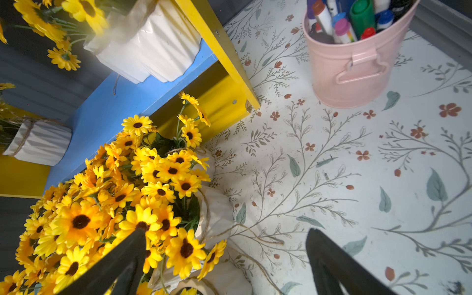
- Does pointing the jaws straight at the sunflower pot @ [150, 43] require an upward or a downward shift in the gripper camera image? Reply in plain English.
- In my own camera frame, to point at the sunflower pot @ [150, 43] I have to go up.
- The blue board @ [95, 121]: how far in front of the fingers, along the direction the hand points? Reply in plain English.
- The along-axis distance from the fingertips to the blue board works out to 0.267 m.
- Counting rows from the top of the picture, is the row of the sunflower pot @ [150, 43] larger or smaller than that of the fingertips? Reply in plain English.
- The row number is smaller for the sunflower pot @ [150, 43].
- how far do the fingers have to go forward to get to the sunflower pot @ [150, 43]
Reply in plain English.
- For the fingertips to be even with the sunflower pot @ [150, 43], the arm must advance 0.155 m.
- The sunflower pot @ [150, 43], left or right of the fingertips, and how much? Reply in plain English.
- Measured sideways from the fingers, the position of the sunflower pot @ [150, 43] is 0.092 m left.
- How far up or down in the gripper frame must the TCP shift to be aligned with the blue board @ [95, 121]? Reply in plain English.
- The gripper's vertical error to the blue board @ [95, 121], expressed in its own frame, is 0.026 m down.
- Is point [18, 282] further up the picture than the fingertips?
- No.
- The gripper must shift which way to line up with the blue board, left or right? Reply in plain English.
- In the photo, the blue board is found to the left of the gripper.
